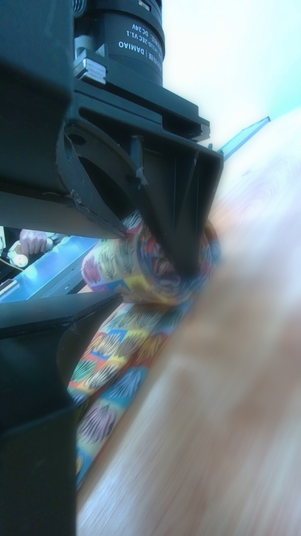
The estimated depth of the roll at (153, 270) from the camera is 16.0 centimetres.
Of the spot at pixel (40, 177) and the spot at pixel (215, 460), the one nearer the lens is the spot at pixel (40, 177).
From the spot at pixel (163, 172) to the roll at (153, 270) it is 5.7 centimetres.
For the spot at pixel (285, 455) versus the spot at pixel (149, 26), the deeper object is the spot at pixel (149, 26).
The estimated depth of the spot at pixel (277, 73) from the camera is 63.1 centimetres.
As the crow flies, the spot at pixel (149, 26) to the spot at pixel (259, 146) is 36.3 centimetres.
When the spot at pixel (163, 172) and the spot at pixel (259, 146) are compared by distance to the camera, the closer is the spot at pixel (163, 172).
